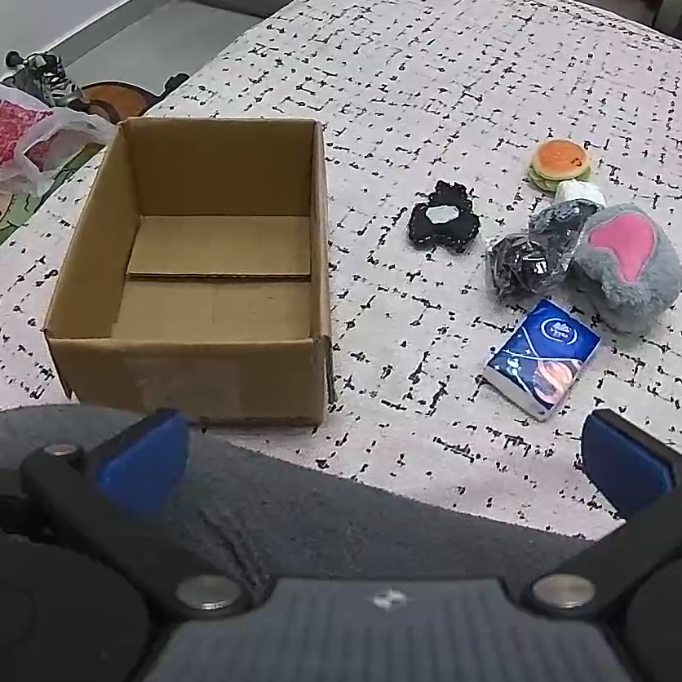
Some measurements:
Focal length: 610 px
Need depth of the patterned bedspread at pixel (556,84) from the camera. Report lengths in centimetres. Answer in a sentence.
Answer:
The distance from the camera to the patterned bedspread at pixel (556,84) is 66.9 cm.
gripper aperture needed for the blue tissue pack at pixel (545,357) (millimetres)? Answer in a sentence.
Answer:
The real-world width of the blue tissue pack at pixel (545,357) is close to 53 mm.
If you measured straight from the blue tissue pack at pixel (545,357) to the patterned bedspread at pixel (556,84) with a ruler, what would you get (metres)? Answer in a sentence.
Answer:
The blue tissue pack at pixel (545,357) and the patterned bedspread at pixel (556,84) are 0.403 m apart.
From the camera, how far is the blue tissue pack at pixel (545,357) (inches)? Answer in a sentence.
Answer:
In this image, the depth of the blue tissue pack at pixel (545,357) is roughly 15.4 in.
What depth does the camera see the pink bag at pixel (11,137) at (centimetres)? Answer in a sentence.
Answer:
The distance from the camera to the pink bag at pixel (11,137) is 106.6 cm.
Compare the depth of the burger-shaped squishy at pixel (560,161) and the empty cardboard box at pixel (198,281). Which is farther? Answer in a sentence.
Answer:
Comparing the empty cardboard box at pixel (198,281) and the burger-shaped squishy at pixel (560,161), the more distant object is the burger-shaped squishy.
